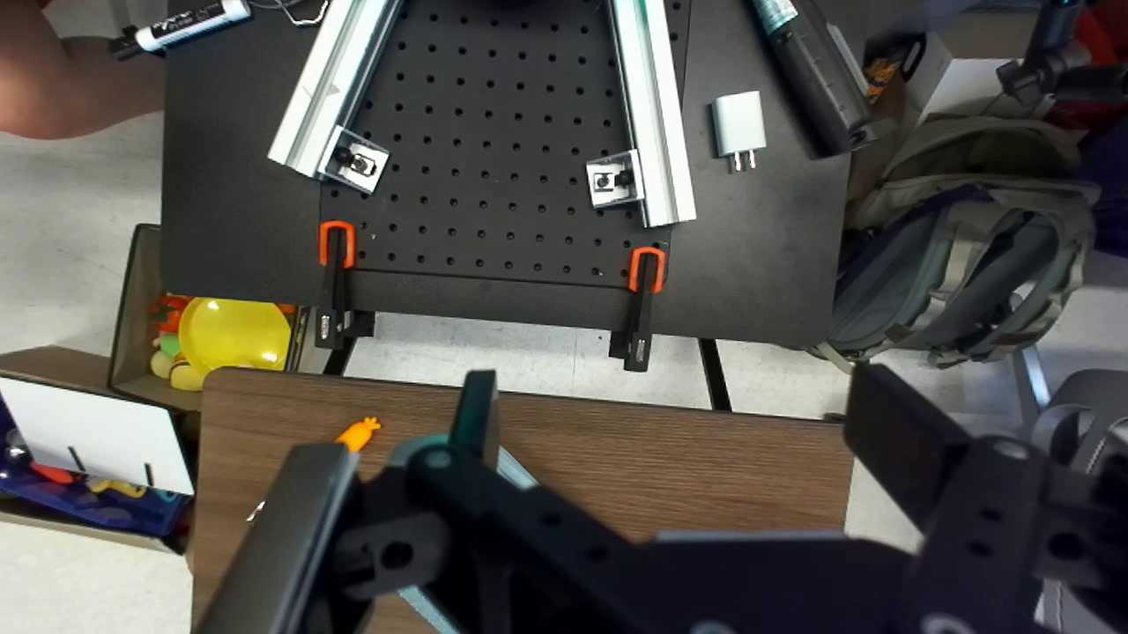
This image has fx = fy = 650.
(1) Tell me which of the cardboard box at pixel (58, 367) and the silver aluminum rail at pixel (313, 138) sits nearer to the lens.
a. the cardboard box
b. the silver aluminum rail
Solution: b
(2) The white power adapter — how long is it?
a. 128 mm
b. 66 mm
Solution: b
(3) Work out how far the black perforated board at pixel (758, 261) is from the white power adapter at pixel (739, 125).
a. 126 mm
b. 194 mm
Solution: a
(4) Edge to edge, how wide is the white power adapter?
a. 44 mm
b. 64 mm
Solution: a
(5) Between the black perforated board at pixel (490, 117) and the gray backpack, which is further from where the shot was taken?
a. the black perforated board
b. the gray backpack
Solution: b
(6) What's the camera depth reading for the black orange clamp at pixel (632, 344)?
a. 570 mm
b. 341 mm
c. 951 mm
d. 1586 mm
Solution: a
